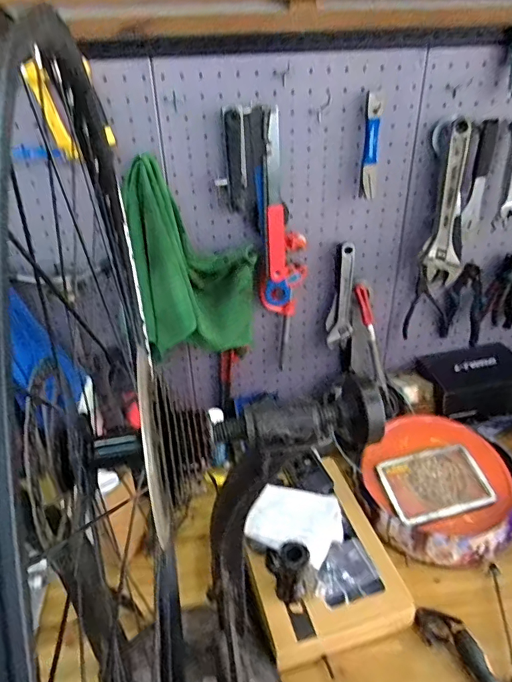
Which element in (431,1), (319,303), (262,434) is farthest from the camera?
(319,303)

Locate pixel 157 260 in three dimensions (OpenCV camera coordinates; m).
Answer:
(-0.173, -0.140, 0.821)

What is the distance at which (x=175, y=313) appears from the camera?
2.821 feet

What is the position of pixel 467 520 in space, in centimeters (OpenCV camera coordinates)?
(37.6, 31.9, 83.5)

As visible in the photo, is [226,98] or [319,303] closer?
[226,98]

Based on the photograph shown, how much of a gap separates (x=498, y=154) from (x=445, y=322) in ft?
1.205

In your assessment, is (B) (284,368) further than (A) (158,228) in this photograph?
Yes

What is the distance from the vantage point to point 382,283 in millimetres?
993

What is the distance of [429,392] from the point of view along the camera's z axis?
1.044 meters

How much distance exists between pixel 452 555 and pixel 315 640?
0.288 metres

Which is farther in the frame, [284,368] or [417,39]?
[284,368]

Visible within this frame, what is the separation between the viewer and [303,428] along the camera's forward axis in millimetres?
370

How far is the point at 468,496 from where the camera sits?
869mm

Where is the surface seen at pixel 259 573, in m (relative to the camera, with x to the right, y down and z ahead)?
(0.006, 0.376, 0.758)

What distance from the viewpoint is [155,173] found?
30.89 inches

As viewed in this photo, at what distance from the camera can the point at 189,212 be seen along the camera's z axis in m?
0.858

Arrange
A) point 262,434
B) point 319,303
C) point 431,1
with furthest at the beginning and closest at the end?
1. point 319,303
2. point 431,1
3. point 262,434

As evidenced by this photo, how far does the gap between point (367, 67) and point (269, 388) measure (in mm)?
668

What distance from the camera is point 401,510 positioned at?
84.2cm

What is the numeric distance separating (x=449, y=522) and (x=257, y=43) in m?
0.866

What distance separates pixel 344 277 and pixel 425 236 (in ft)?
0.614

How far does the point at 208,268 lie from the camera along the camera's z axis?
34.57 inches

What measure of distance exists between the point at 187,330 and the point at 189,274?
104 mm
